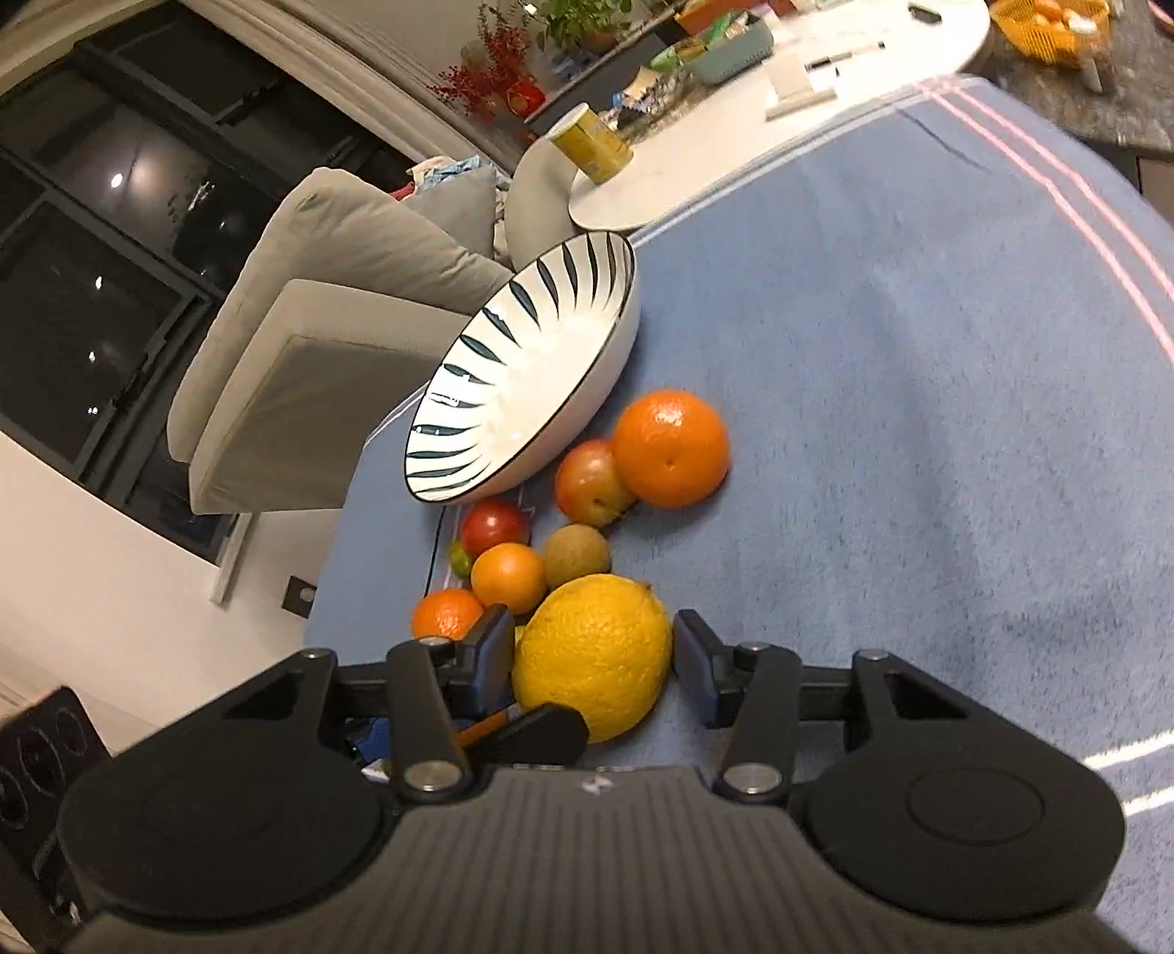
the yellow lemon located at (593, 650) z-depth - 0.14m.
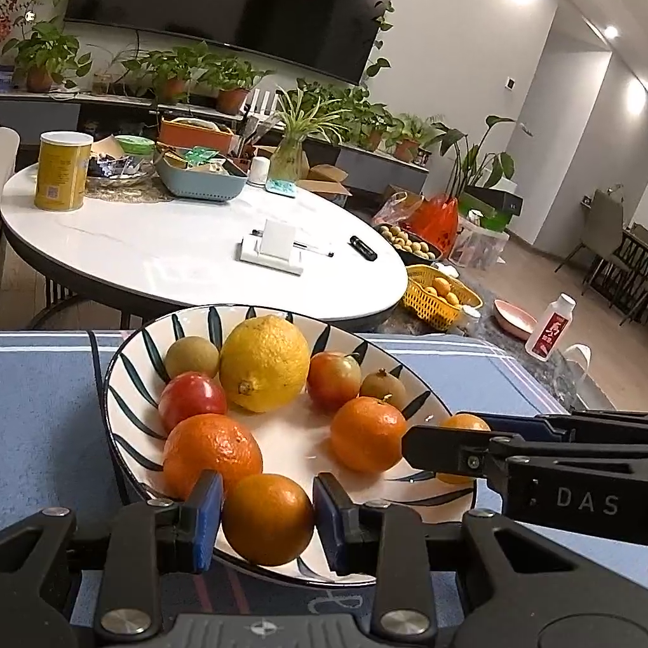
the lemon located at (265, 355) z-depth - 0.23m.
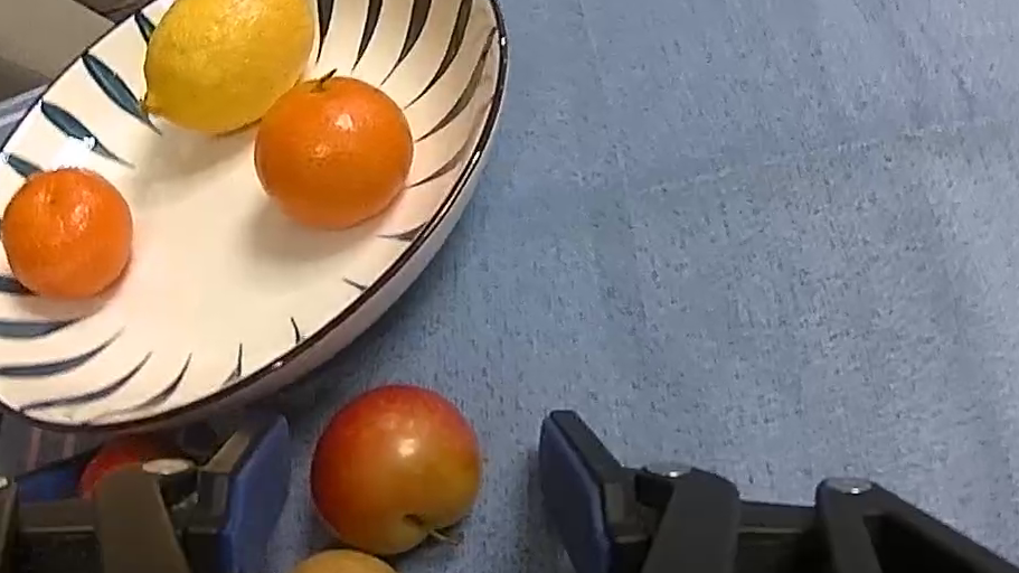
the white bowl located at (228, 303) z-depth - 0.22m.
